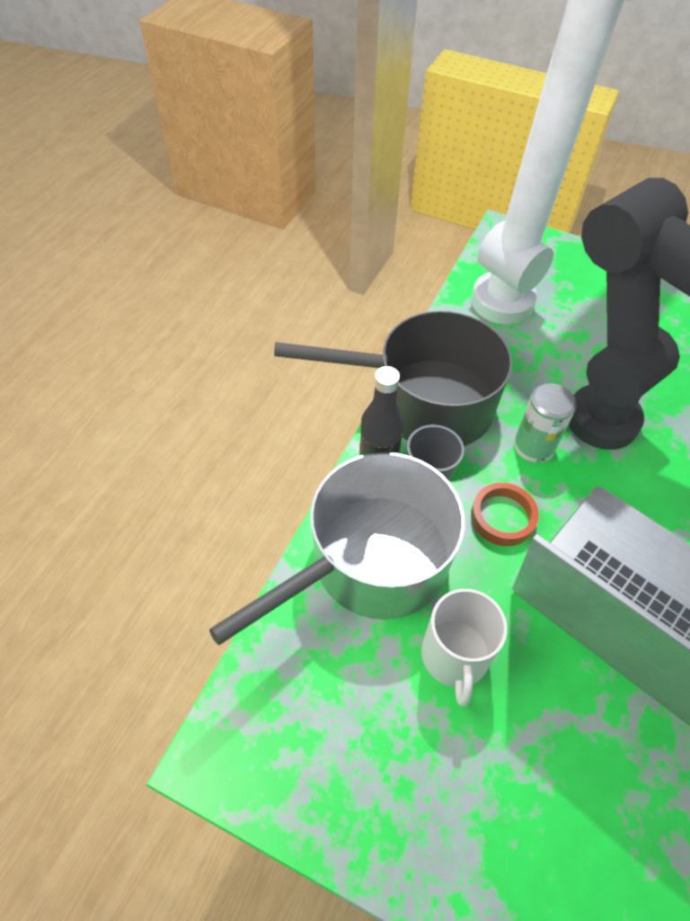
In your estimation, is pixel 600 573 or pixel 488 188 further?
pixel 488 188

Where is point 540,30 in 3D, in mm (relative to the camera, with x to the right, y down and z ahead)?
(769, -1693, 2606)

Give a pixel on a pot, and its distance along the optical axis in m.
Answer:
[373,541], 0.964 m

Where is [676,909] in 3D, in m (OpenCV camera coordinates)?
(0.360, 0.488, 0.720)

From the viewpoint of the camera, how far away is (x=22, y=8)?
3.123 meters

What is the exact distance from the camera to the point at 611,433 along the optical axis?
1.047 metres

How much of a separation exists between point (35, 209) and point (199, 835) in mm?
2250

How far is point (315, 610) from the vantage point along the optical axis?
90.7 centimetres

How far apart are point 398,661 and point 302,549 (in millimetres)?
210

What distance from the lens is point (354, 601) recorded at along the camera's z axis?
870 mm

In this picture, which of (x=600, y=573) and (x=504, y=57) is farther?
(x=504, y=57)

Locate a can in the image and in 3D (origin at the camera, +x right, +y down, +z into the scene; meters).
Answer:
(544, 422), at (0.293, -0.056, 0.969)

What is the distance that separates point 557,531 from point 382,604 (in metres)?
0.308

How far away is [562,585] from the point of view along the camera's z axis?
0.775 meters

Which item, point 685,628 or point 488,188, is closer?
point 685,628

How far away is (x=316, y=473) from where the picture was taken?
1.849 metres

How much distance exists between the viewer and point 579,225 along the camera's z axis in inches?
99.02

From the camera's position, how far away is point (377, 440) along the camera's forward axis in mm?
910

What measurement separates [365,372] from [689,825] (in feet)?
4.964
